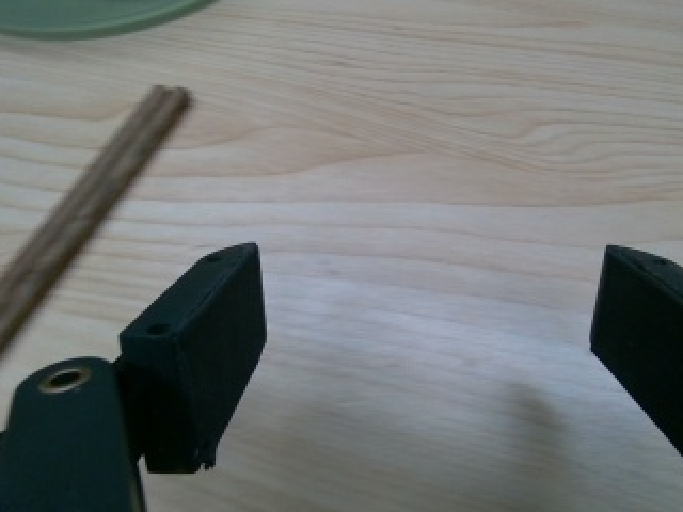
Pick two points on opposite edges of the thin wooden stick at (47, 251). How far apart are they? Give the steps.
Actual size: about 1.4 cm
Opposite edges: (31, 239), (67, 266)
Apparent size = sqrt((67 - 31)^2 + (266 - 239)^2) = 45 px
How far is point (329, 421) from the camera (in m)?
0.114
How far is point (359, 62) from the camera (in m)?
0.191
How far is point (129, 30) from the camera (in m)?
0.204
